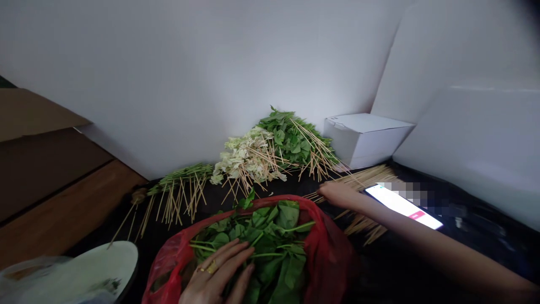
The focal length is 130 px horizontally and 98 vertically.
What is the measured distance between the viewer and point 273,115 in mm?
527

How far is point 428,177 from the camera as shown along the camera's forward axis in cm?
39.9

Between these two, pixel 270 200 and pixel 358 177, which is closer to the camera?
pixel 270 200

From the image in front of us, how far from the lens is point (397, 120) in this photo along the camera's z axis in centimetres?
46.7

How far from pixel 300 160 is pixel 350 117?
0.329m

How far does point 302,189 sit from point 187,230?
13.84 inches

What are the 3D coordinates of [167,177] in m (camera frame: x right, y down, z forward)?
(-0.441, 0.129, 0.543)

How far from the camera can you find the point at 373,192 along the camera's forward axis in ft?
1.296

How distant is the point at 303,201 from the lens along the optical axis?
1.034 feet

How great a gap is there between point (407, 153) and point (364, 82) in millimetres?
452

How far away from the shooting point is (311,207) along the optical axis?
29.1 centimetres

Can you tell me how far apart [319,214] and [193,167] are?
1.753 feet

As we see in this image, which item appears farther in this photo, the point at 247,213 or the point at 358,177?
the point at 358,177

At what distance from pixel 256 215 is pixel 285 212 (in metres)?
0.071

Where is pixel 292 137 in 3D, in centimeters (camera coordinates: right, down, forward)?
(7.2, -8.5, 52.1)

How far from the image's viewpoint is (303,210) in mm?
322

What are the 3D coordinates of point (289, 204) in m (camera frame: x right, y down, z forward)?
(0.036, 0.169, 0.330)

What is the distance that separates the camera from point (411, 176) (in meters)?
0.434

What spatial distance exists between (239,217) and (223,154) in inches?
13.42

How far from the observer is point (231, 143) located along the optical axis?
0.539 metres
